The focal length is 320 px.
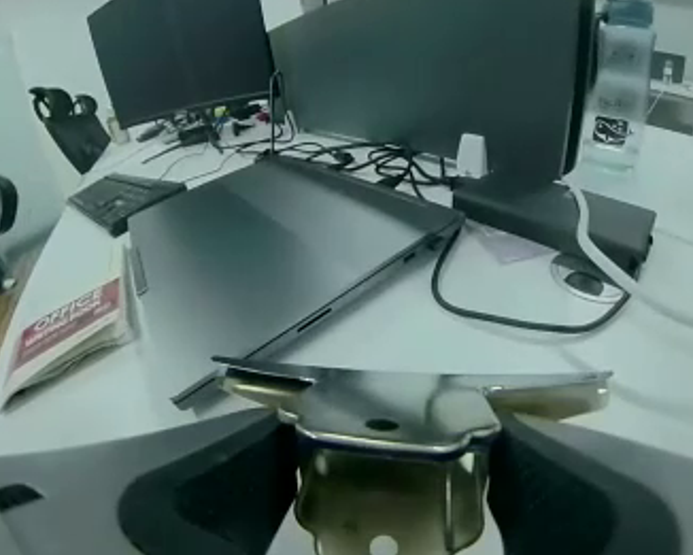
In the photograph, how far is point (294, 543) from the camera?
0.118m

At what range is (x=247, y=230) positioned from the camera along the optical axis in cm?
30.2

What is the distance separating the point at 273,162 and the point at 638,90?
52.2 cm

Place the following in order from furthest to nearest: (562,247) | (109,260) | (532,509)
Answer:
(109,260), (562,247), (532,509)

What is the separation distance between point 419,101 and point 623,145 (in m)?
0.287

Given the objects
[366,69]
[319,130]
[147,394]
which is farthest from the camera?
[319,130]

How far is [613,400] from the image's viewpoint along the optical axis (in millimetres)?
128

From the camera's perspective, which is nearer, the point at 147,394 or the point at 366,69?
the point at 147,394

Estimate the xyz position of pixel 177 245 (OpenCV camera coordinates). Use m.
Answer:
(-0.168, -0.030, 0.308)

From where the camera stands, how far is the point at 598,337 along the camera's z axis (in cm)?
16.0

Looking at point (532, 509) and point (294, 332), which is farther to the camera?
point (294, 332)

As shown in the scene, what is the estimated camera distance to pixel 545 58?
0.735 feet

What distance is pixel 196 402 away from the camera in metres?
0.174

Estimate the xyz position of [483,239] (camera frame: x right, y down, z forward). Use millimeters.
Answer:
(120, -33, 263)

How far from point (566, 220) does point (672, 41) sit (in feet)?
10.598

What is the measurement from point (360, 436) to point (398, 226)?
0.629 ft

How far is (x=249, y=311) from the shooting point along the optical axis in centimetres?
21.2

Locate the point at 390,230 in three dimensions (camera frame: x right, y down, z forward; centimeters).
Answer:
(3.4, -3.8, 25.3)

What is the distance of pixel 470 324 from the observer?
0.637 feet

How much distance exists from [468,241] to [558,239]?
0.077m

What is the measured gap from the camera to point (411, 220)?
0.853 ft

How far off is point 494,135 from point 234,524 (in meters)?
0.387

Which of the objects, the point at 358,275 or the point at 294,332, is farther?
the point at 358,275
